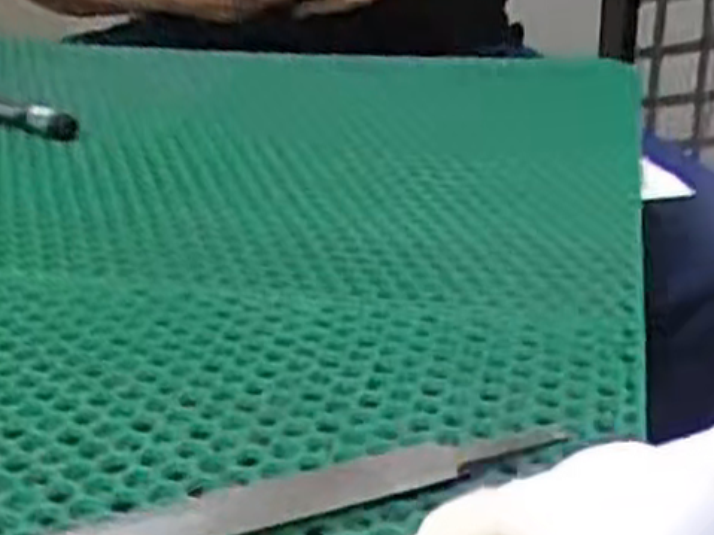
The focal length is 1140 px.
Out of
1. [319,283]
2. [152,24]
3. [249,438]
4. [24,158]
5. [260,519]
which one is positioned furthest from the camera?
[152,24]

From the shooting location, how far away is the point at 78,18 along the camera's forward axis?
0.98 meters

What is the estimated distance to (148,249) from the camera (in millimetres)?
522

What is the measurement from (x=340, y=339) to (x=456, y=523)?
0.22m

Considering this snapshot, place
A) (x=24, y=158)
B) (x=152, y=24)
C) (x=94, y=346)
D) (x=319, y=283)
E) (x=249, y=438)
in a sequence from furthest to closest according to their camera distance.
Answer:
(x=152, y=24)
(x=24, y=158)
(x=319, y=283)
(x=94, y=346)
(x=249, y=438)

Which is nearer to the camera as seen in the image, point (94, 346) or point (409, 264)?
point (94, 346)

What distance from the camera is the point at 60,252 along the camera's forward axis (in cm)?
52.0

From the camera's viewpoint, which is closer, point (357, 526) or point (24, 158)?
point (357, 526)

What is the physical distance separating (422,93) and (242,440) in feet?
1.71

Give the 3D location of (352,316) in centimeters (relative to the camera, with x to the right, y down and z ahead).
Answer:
(-0.2, 2.0, 46.0)

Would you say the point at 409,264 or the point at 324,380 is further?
the point at 409,264

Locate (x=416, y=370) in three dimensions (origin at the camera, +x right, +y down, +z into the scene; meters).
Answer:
(0.022, 0.038, 0.421)

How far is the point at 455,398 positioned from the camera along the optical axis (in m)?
0.40

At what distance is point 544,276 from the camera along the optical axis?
19.51 inches

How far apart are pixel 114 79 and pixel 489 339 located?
502 mm

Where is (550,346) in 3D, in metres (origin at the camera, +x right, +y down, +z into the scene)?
(0.074, 0.030, 0.434)

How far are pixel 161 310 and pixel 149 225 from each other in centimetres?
9.2

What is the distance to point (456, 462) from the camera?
1.193 ft

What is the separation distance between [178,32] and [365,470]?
667 millimetres

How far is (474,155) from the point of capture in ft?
3.20

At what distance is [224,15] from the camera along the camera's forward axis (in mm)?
885

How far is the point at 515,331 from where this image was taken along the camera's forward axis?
0.45 m

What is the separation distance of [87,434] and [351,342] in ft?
0.34
